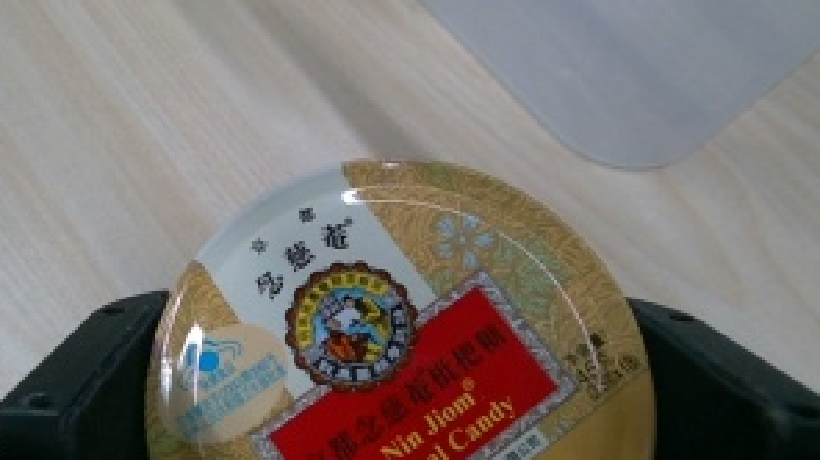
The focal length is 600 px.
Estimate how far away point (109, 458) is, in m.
0.070
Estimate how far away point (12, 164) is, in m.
0.172
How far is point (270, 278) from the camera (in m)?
0.074
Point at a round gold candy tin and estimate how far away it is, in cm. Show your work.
Position in the image: (403, 397)
Edge pixels: (150, 386), (649, 386)
Size in pixels = 649 − 150 = 499 px
Real size ≈ 5.9 cm
Distance from the camera = focal length × real size ÷ size in pixels = 600 × 5.9 ÷ 499 = 7.1 cm
